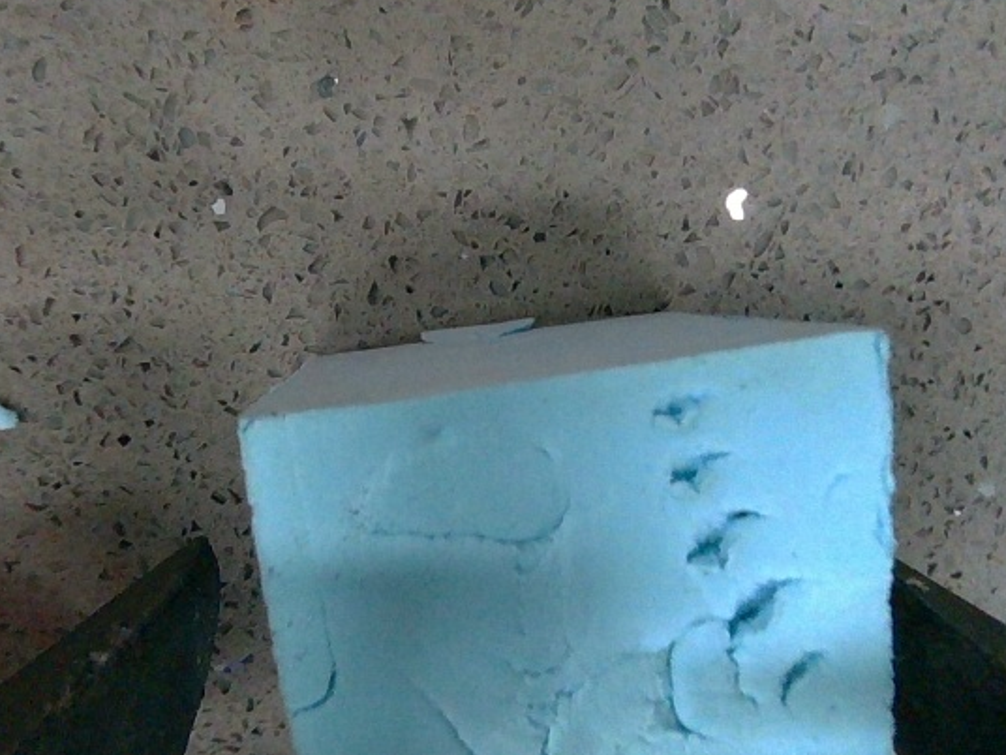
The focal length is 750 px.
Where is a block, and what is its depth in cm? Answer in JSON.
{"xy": [577, 562], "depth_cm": 7.0}
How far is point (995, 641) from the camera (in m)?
0.080
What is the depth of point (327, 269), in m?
0.121
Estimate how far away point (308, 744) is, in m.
0.070
